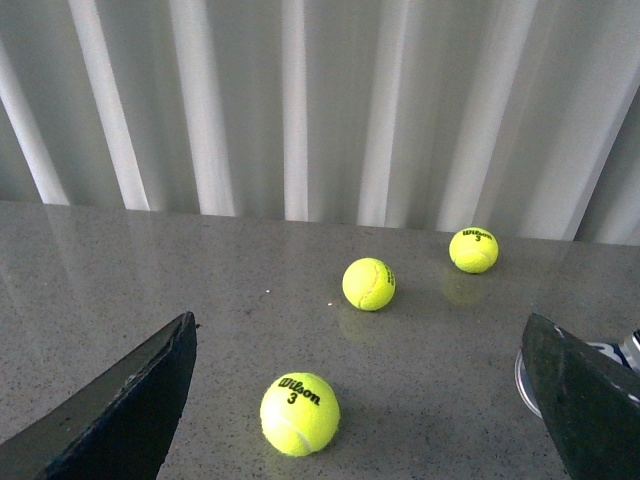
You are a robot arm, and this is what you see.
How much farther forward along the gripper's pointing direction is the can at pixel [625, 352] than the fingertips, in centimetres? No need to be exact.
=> Close to 18 cm.
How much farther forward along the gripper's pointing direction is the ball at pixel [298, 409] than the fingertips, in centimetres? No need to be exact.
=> Close to 14 cm.
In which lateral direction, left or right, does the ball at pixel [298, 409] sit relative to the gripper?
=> Easy: left.
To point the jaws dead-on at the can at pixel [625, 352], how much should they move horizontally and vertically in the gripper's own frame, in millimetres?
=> The gripper should go 261 mm right and 186 mm down.
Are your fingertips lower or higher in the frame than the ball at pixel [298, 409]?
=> In the frame, the fingertips appear higher than the ball at pixel [298, 409].
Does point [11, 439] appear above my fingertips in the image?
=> No.
